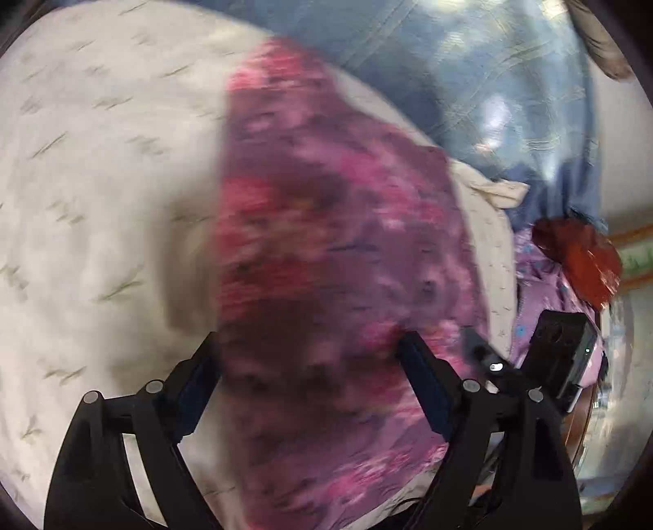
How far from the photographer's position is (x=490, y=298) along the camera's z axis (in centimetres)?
33.5

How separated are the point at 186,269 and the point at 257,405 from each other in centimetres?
6.6

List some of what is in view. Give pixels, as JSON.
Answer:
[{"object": "bed", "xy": [102, 163]}]

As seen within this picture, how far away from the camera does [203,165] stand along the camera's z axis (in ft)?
0.370

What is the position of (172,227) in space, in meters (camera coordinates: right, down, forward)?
(-0.066, -0.019, 0.101)

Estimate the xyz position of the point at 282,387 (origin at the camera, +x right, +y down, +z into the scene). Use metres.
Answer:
(-0.014, 0.046, 0.089)

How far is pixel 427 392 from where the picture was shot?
80mm

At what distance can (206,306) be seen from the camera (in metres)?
0.105

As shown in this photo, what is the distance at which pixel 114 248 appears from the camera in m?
0.083

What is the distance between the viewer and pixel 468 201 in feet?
1.111

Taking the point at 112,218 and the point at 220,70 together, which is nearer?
the point at 112,218

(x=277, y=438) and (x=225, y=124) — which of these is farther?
(x=225, y=124)

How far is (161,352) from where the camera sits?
8.9 centimetres

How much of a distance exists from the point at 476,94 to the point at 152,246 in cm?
40.1

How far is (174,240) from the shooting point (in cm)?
10.1

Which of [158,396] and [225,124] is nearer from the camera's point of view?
[158,396]

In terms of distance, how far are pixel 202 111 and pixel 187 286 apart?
0.100 metres

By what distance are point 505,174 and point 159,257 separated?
1.658ft
